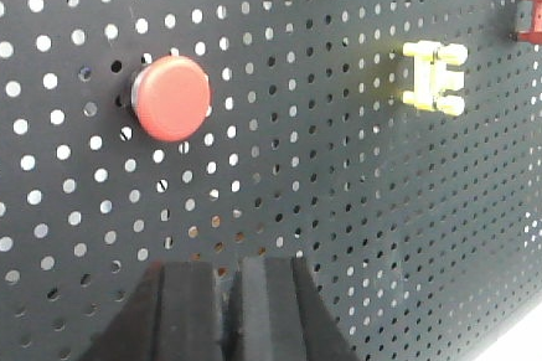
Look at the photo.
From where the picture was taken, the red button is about 0.269 meters away.
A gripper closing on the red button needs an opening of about 0.037 meters.
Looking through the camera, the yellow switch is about 0.381 meters away.
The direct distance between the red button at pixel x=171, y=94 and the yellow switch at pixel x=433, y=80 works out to 0.190 meters.
